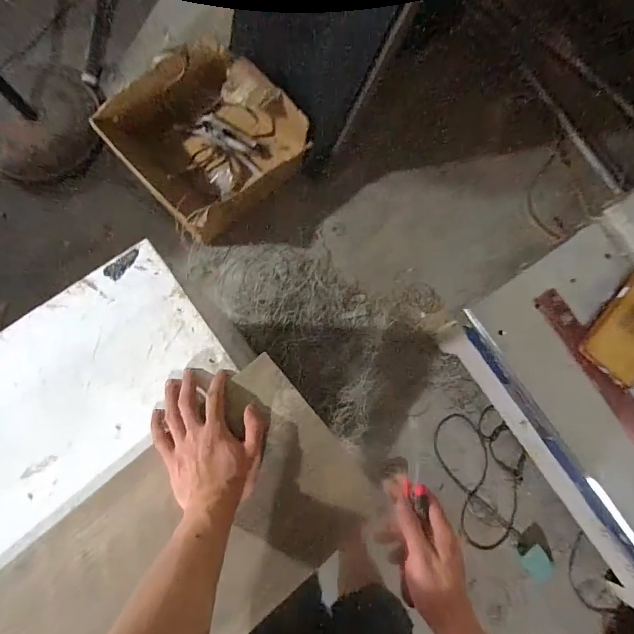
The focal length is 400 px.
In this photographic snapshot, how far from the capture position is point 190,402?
48.5 cm

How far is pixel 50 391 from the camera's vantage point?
0.52 metres

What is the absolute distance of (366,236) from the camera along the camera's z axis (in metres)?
1.41

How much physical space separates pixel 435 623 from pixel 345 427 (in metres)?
0.88

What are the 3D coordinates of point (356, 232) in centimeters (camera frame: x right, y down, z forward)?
(13.9, -29.6, 140.9)

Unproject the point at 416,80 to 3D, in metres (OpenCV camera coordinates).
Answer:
(0.290, -0.688, 1.177)

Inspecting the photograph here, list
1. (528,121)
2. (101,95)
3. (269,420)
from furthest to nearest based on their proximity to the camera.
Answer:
(101,95) → (528,121) → (269,420)

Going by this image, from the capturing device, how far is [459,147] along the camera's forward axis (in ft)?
4.09

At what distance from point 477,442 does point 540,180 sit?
0.85 m

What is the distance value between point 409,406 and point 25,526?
1082mm

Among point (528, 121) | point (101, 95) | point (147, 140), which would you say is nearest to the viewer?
point (528, 121)

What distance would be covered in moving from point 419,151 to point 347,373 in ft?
2.45

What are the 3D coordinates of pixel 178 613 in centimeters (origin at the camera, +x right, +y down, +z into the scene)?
(-10.5, 22.5, 30.7)

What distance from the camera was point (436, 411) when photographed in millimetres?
1339

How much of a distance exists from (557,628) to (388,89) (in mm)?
1697

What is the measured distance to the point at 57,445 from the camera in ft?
1.68

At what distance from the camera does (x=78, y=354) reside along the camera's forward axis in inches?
20.63

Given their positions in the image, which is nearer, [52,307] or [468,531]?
[52,307]

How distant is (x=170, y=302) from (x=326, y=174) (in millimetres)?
948

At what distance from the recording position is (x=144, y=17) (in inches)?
54.74

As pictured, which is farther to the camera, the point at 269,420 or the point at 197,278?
the point at 197,278

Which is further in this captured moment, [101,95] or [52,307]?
[101,95]

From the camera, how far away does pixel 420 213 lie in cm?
136.5
